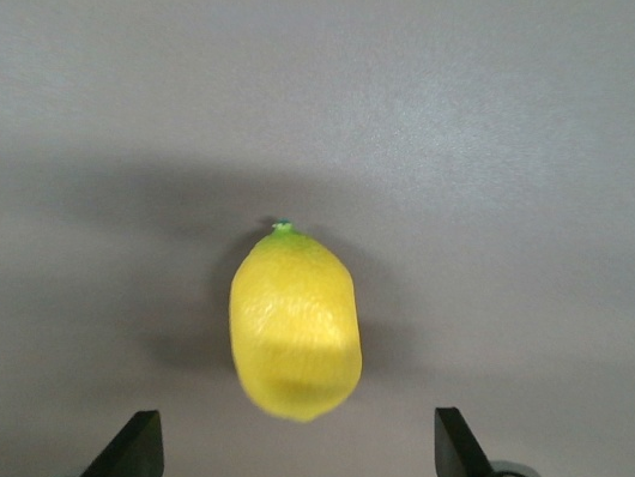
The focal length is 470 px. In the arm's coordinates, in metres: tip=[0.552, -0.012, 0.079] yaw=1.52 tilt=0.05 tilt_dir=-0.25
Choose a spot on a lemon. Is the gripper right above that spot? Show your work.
Lemon: at (295, 330)
Going straight down, the gripper lands at: (302, 388)
Offset right in the picture ≈ -0.002 m
Offset up in the picture ≈ 0.024 m
Picture right, in the arm's axes = (cos(yaw), sin(yaw)) = (cos(1.52), sin(1.52)) = (0.051, 0.999)
Picture up, in the arm's axes = (-sin(yaw), cos(yaw)) = (-0.999, 0.051)
Move = offset right * picture right + offset up * picture up = -0.002 * (0.051, 0.999) + 0.024 * (-0.999, 0.051) = (-0.024, -0.001) m
Goal = tip + move = (0.552, -0.012) + (-0.024, -0.001) = (0.528, -0.013) m
Distance to move = sqrt((-0.024)^2 + (-0.001)^2) = 0.024 m
Lined up (within 0.02 m)? 0.024 >= 0.02, so no
